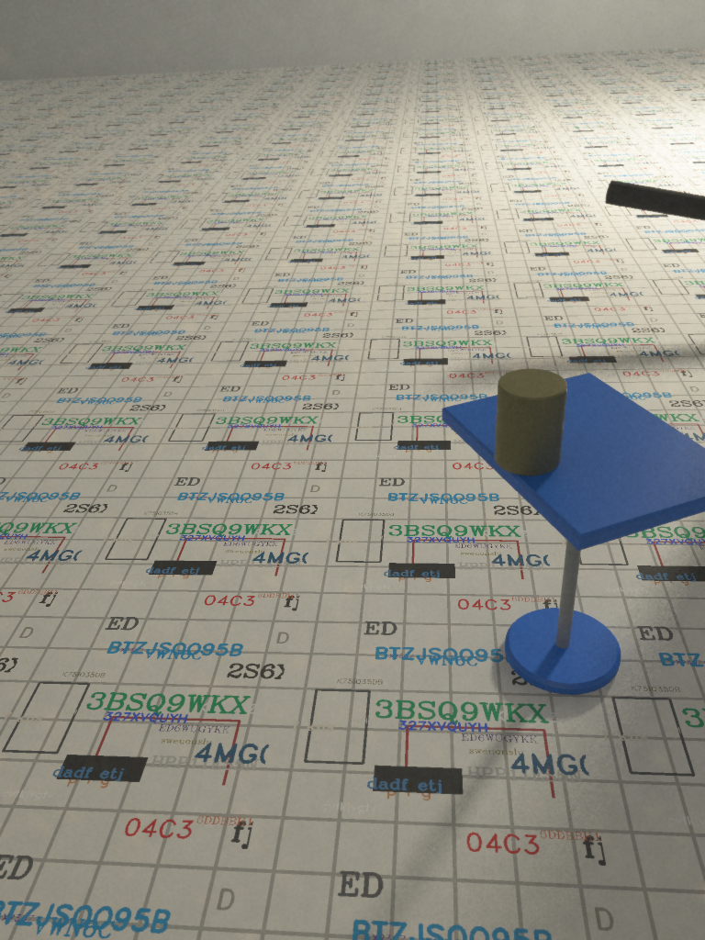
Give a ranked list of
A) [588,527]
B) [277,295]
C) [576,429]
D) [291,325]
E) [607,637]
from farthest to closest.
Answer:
[277,295], [291,325], [607,637], [576,429], [588,527]

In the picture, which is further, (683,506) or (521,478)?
(521,478)

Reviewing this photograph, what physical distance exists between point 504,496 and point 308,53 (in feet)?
8.670

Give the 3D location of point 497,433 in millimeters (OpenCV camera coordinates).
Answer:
(62, -15, 348)

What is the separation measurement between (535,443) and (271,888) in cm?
21.3

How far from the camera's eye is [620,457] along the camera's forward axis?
356 millimetres

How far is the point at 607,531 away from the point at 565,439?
68 mm

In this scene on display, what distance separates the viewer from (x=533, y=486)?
1.115ft

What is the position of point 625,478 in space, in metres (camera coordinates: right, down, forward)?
(0.114, 0.004, 0.342)

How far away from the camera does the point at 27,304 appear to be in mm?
946

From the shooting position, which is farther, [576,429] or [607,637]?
[607,637]

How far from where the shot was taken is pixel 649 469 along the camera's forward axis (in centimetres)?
34.6

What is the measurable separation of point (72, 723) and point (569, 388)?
0.304m

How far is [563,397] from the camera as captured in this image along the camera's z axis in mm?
332

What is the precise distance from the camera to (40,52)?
9.333ft

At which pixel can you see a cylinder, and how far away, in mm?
[530, 421], 333 mm

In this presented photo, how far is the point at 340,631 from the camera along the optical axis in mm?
464

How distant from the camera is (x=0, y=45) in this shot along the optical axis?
2843 mm
